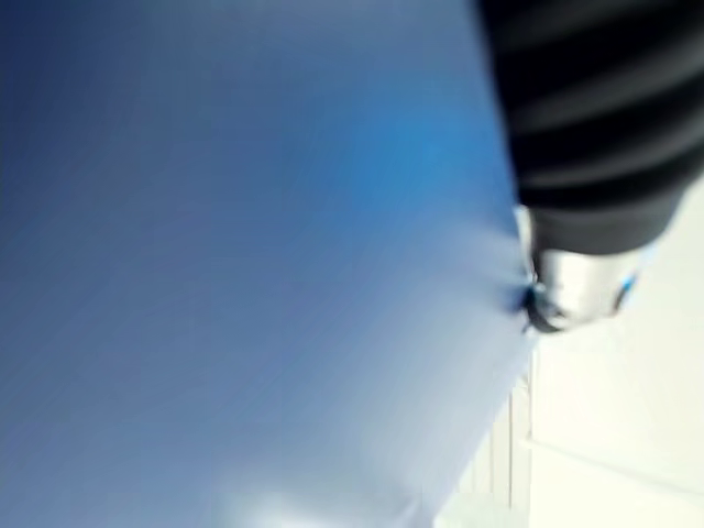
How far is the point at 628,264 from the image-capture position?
120mm

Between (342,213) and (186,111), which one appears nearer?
(186,111)

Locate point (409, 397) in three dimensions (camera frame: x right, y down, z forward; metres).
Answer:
(0.017, 0.045, 0.118)

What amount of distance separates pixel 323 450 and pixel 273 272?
2.12 inches

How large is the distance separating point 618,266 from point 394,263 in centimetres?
9.9

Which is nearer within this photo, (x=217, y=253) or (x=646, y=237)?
(x=217, y=253)

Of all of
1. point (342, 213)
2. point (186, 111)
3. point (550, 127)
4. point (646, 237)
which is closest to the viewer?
point (186, 111)

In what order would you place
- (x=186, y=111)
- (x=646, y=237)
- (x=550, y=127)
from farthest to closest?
(x=646, y=237) > (x=550, y=127) > (x=186, y=111)

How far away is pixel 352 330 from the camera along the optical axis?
0.08 m

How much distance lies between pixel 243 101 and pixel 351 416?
0.08 metres

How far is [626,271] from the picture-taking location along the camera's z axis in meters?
0.11

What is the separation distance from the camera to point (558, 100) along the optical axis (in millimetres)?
93

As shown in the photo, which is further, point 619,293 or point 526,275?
point 526,275

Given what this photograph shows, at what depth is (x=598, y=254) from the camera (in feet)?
0.42

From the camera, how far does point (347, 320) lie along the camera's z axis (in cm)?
7.4

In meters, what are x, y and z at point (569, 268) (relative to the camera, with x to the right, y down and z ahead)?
(0.076, 0.000, 0.122)

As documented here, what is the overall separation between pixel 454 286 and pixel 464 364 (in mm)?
50

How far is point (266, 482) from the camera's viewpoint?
73 millimetres

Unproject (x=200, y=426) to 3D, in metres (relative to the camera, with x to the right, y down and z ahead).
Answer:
(-0.027, 0.027, 0.057)

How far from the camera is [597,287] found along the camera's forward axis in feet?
0.38

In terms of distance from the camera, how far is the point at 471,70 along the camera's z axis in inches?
3.21

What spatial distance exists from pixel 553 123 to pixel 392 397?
0.10 metres

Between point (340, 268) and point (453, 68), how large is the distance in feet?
0.14
